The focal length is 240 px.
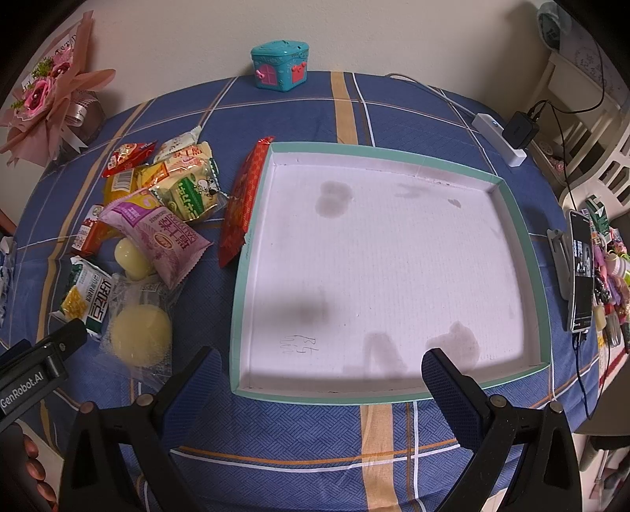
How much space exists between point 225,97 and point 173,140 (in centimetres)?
15.2

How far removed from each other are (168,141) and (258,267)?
0.759ft

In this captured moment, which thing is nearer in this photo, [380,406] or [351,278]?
[380,406]

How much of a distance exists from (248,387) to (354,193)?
0.201 meters

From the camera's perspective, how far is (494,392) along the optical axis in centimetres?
16.4

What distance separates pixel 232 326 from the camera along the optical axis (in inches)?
6.13

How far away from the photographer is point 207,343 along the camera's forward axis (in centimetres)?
17.7

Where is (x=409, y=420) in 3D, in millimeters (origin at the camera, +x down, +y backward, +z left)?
(113, -159, -72)

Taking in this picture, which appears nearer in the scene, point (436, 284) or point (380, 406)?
point (380, 406)

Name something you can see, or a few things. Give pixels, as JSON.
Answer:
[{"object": "stand", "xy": [560, 266]}, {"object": "charger", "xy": [507, 134]}, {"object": "teal toy house", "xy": [280, 65]}]

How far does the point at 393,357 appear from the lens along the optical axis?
178 mm

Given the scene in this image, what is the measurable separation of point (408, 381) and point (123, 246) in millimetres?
274

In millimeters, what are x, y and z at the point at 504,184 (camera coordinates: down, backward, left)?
(-117, -224, -235)

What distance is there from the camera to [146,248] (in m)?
0.153

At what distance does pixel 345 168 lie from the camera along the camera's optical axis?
0.799ft

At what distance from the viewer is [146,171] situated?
0.645 ft

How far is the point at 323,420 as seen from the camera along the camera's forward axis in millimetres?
159

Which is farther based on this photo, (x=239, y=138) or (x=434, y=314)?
(x=239, y=138)
